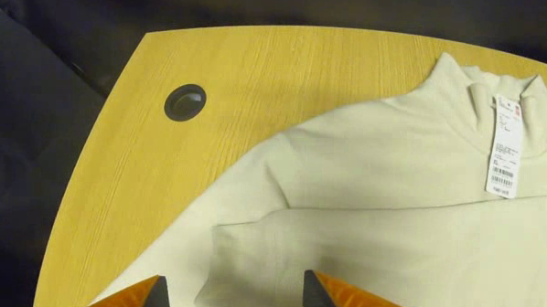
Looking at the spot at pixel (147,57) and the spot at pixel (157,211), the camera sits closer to the spot at pixel (157,211).
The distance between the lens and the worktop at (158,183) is 12.3 in.
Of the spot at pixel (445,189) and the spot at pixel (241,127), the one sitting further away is the spot at pixel (241,127).
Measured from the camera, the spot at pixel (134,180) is 12.6 in away.
